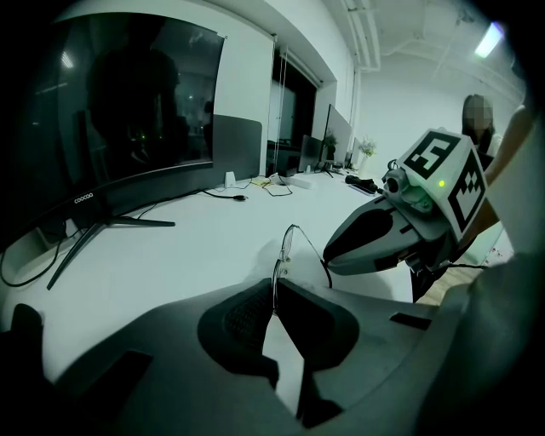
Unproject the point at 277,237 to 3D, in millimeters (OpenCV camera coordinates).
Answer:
(5, 39, 259)

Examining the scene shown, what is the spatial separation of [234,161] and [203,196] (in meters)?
0.181

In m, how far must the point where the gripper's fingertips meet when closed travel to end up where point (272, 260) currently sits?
0.099

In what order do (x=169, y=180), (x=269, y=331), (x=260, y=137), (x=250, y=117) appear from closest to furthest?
1. (x=269, y=331)
2. (x=169, y=180)
3. (x=260, y=137)
4. (x=250, y=117)

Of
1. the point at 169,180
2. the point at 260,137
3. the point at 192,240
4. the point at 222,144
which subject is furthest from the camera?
the point at 260,137

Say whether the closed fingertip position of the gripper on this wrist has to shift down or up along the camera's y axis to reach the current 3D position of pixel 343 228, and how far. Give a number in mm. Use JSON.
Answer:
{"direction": "up", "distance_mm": 38}

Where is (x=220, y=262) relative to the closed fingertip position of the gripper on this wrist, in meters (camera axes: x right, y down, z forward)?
(-0.095, 0.018, 0.080)

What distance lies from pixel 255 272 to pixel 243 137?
0.479 meters

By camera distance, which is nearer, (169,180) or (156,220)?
(156,220)

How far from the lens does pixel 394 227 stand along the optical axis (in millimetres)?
108

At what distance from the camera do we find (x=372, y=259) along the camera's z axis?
110 millimetres

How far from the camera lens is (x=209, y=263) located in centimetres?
18.5

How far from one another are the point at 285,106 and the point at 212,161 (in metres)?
1.393

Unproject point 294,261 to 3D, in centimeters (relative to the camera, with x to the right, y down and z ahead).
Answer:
(3.3, 7.3, 20.9)

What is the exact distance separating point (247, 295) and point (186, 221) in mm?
272

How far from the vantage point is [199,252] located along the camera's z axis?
200 mm

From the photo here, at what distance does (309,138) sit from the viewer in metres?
0.775

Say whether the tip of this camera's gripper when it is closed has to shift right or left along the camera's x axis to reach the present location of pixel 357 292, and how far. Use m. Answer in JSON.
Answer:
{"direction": "right", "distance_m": 0.116}

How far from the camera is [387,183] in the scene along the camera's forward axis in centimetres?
12.6

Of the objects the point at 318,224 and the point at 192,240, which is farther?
the point at 318,224

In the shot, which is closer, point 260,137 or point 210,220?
point 210,220

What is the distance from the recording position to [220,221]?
0.284m

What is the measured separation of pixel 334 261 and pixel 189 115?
39.6cm

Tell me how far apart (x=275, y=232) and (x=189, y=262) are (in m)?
0.172

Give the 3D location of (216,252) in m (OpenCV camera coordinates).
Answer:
(-0.100, 0.060, 0.207)

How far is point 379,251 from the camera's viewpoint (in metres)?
0.106

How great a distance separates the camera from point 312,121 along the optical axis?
4.318ft
